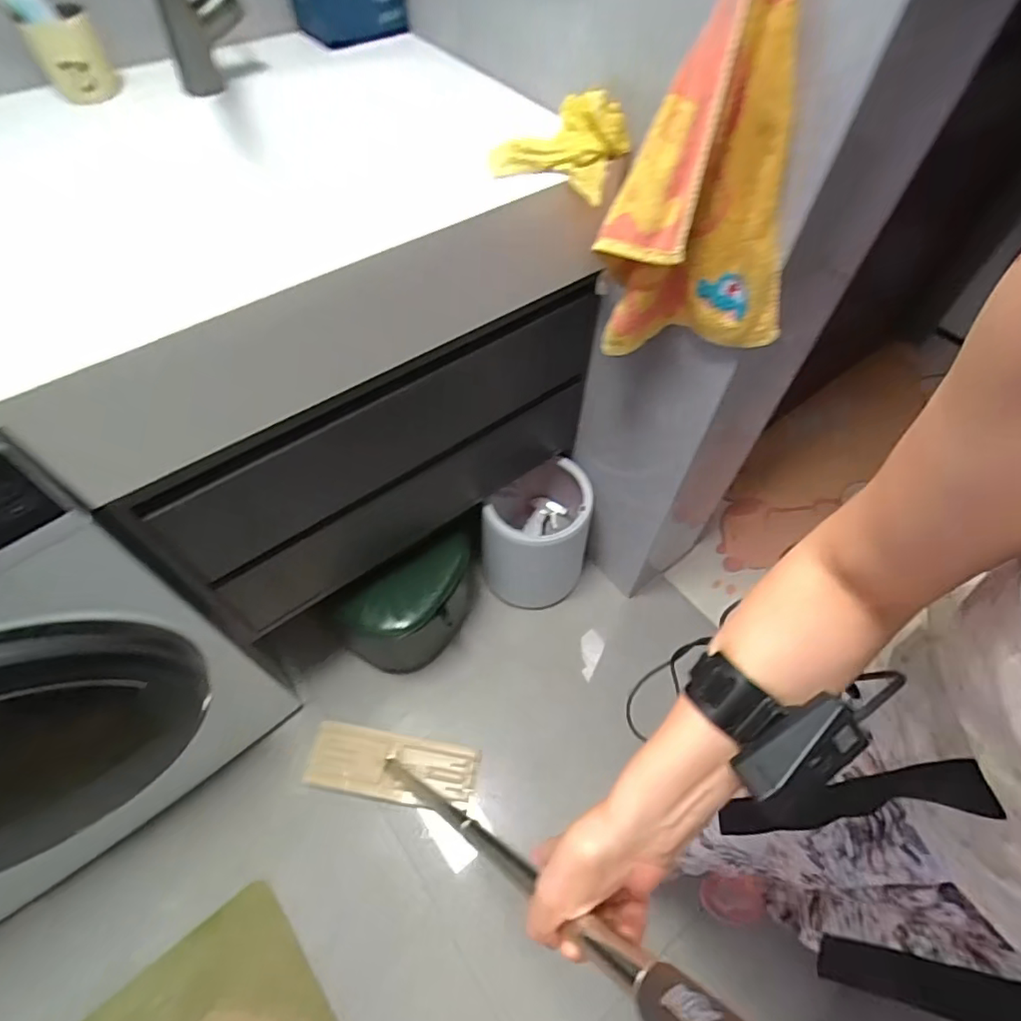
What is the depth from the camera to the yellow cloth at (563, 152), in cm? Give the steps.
Edge pixels: (491, 150), (630, 149)
Physical size parallel to the image plane ≈ 16.7 cm
Size in pixels = √((630 - 491)² + (150 - 149)²) = 139 px
Focal length ≈ 550 px
Distance from the camera = focal length × physical size / size in pixels = 550 × 16.7 / 139 = 66.1 cm
